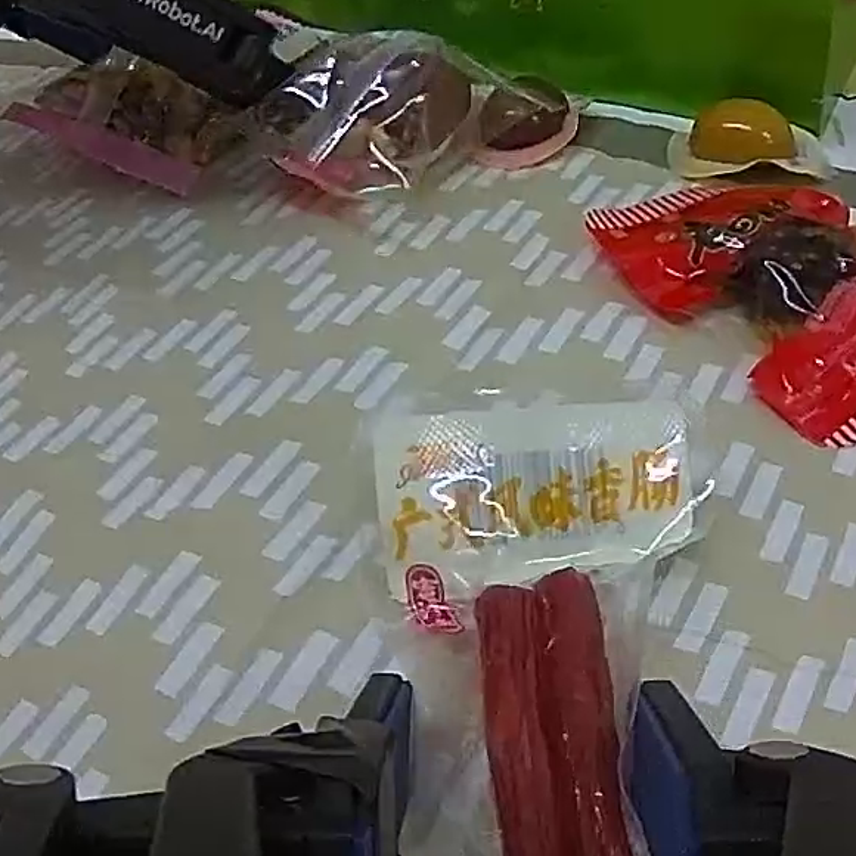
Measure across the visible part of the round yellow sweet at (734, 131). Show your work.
True size ~ 2.8 cm
Edge pixels: (691, 131), (791, 131)
Apparent size = 791 - 691 = 100 px
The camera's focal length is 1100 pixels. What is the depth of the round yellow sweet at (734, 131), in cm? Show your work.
Distance = focal length * true size / apparent size = 1100 * 2.8 / 100 = 30.8 cm
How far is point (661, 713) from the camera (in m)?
0.118
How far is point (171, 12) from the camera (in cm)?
24.0
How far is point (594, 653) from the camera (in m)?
0.161
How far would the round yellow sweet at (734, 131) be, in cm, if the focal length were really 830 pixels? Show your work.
Distance = focal length * true size / apparent size = 830 * 2.8 / 100 = 23.2 cm
